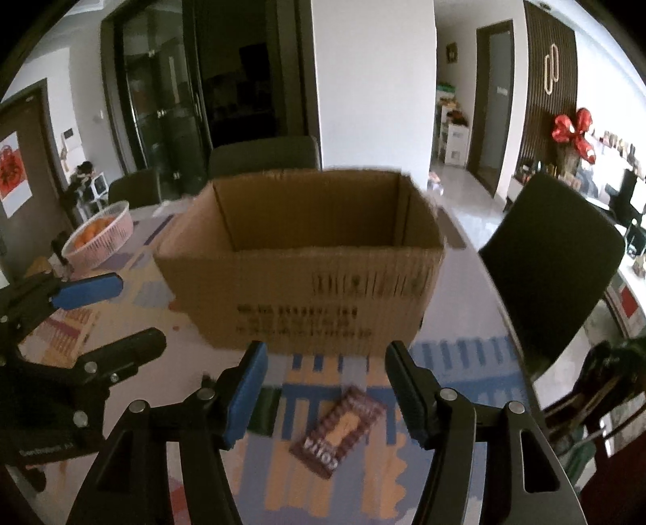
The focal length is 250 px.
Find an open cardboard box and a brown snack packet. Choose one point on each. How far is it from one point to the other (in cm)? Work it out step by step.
Open cardboard box: pixel (298, 258), depth ≈ 16.0 cm
Brown snack packet: pixel (337, 430), depth ≈ 19.7 cm
Difference across the image ≈ 15.4 cm
Depth difference = 19.7 - 16.0 = 3.7 cm
Total distance = √(difference across the image² + depth difference²) = √(15.4² + 3.7²) = 15.8 cm
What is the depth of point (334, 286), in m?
0.177
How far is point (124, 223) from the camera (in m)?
0.490
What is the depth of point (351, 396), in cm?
22.1
